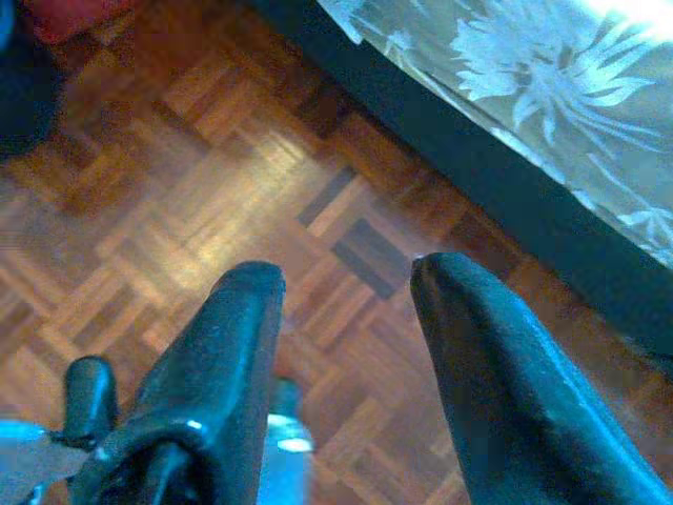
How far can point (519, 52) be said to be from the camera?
0.386 meters

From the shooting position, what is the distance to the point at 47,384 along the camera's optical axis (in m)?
0.659

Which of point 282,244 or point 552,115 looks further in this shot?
point 282,244

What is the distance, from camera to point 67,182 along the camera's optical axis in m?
0.683

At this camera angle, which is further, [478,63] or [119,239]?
[119,239]

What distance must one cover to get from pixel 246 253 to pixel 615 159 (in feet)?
1.683

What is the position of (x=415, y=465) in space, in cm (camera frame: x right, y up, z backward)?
(13.2, -34.3, -67.4)

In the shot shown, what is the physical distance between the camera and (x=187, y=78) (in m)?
0.705

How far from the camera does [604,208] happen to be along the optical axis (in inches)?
17.05

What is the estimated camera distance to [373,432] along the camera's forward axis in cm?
67.8

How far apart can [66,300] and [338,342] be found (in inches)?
17.27

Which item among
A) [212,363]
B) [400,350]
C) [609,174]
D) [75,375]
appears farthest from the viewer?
[400,350]

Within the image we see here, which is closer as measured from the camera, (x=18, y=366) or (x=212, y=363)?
(x=212, y=363)

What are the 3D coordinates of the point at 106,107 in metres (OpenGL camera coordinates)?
(-0.375, 0.238, -0.696)

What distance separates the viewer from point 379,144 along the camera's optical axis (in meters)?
0.708

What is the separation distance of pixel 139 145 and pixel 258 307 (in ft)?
2.349

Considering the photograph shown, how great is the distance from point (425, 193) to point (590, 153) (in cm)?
31.0

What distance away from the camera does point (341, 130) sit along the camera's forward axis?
0.707 meters

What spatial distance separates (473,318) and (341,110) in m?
0.684

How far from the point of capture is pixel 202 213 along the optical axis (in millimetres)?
688

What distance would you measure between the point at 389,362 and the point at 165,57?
63.2cm

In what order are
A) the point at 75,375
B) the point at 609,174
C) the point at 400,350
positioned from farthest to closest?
1. the point at 400,350
2. the point at 75,375
3. the point at 609,174

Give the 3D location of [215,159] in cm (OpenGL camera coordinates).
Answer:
(-19.6, 15.2, -69.9)
